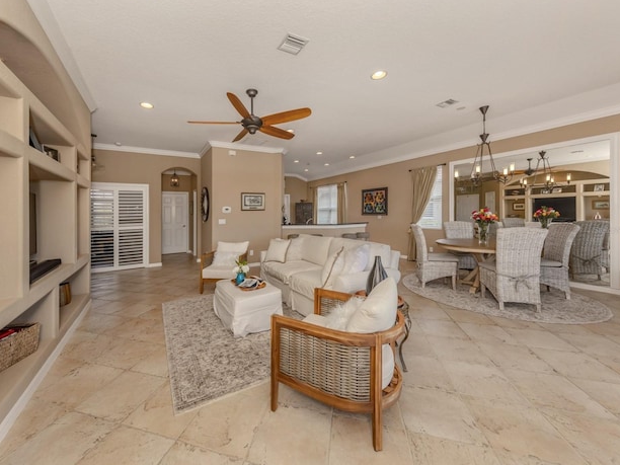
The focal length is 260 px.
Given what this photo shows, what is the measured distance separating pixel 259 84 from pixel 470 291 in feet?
13.7

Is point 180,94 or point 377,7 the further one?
point 180,94

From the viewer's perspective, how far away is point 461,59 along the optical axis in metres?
2.77

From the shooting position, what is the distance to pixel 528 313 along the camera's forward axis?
324cm

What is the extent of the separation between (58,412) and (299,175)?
9.56 m

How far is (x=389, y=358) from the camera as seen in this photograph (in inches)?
61.4

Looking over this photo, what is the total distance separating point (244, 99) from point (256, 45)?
3.89ft

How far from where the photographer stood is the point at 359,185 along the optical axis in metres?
8.37

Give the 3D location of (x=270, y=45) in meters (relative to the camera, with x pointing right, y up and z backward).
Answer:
(-0.38, 1.80, -2.51)

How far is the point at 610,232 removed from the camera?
4070 mm

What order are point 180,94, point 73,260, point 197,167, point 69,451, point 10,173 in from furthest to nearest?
point 197,167, point 180,94, point 73,260, point 10,173, point 69,451

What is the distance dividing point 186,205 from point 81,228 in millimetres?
4948

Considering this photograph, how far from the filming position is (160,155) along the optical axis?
6.26 meters

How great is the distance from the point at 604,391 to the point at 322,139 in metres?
5.31

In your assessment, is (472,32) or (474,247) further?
(474,247)

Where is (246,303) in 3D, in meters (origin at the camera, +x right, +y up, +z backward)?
(-0.63, -0.71, -2.64)

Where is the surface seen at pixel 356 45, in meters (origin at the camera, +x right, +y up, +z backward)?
(0.44, 1.80, -2.51)

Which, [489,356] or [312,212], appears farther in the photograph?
[312,212]

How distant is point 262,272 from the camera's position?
4.36 meters

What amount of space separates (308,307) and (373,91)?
9.56 ft

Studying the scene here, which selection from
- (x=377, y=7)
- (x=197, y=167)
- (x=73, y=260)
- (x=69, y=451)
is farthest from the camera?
(x=197, y=167)

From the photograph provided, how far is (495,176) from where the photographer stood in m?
4.71

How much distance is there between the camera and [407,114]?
171 inches
